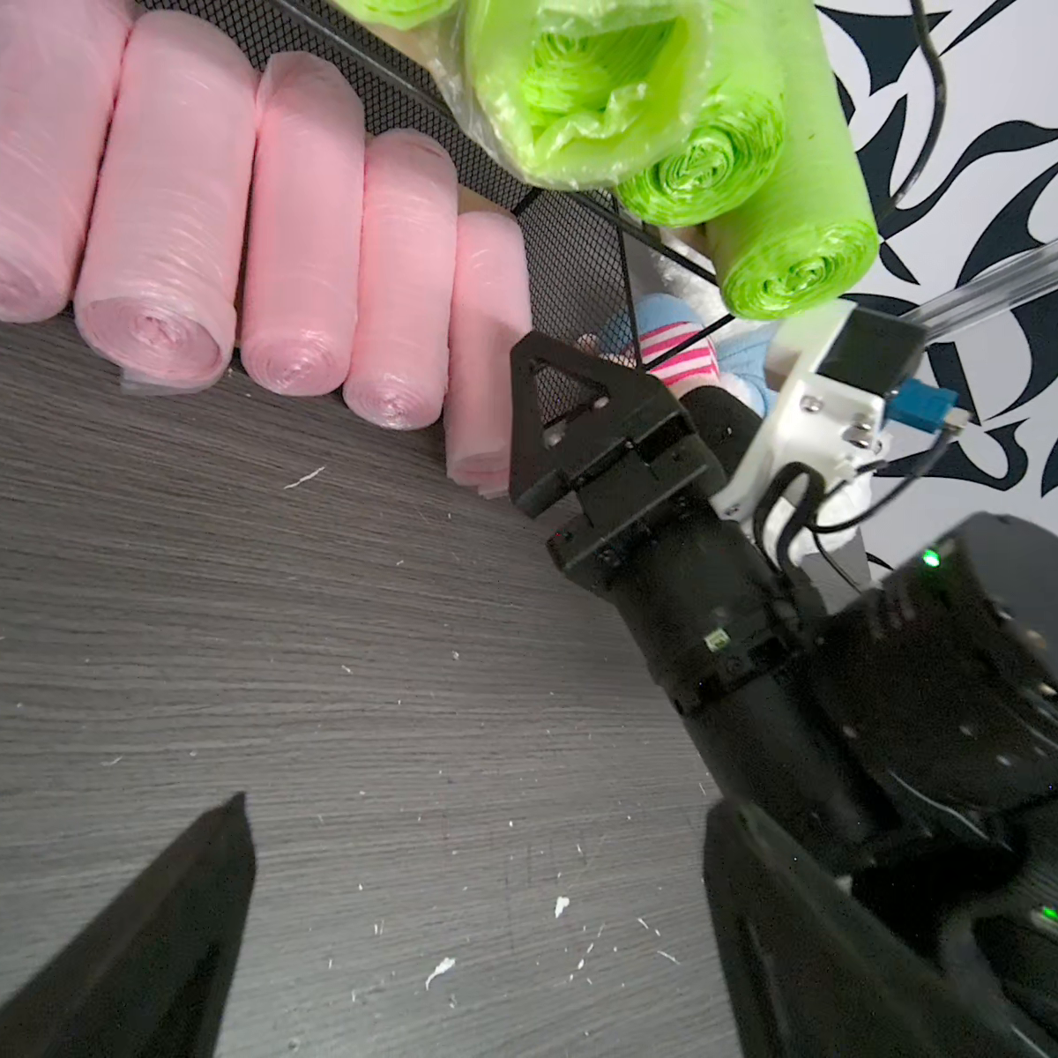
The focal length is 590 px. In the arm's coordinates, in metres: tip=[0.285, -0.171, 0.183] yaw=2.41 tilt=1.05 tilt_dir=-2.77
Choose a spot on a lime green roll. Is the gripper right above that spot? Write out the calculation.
Lime green roll: pixel (590, 75)
Where the gripper would land: (191, 813)
Offset right in the picture ≈ 0.027 m
Offset up in the picture ≈ 0.179 m
Picture right, in the arm's axes = (cos(yaw), sin(yaw)) = (cos(2.41), sin(2.41)) = (-0.744, 0.668)
Picture up, in the arm's axes = (-sin(yaw), cos(yaw)) = (-0.668, -0.744)
Move = offset right × picture right + offset up × picture up = 0.027 × (-0.744, 0.668) + 0.179 × (-0.668, -0.744) = (-0.140, -0.115) m
New position = tip + move = (0.285, -0.171) + (-0.140, -0.115) = (0.145, -0.286) m
Distance to move = √((-0.140)² + (-0.115)²) = 0.181 m
Lined up (within 0.02 m)? 0.181 ≥ 0.02, so no
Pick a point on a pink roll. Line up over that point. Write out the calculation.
Pink roll: pixel (161, 266)
Where the gripper would land: (191, 813)
Offset right in the picture ≈ -0.055 m
Offset up in the picture ≈ 0.162 m
Picture right, in the arm's axes = (cos(yaw), sin(yaw)) = (cos(2.41), sin(2.41)) = (-0.744, 0.668)
Picture up, in the arm's axes = (-sin(yaw), cos(yaw)) = (-0.668, -0.744)
Move = offset right × picture right + offset up × picture up = -0.055 × (-0.744, 0.668) + 0.162 × (-0.668, -0.744) = (-0.067, -0.157) m
New position = tip + move = (0.285, -0.171) + (-0.067, -0.157) = (0.218, -0.328) m
Distance to move = √((-0.067)² + (-0.157)²) = 0.171 m
Lined up before the move (within 0.02 m)? 0.171 ≥ 0.02, so no
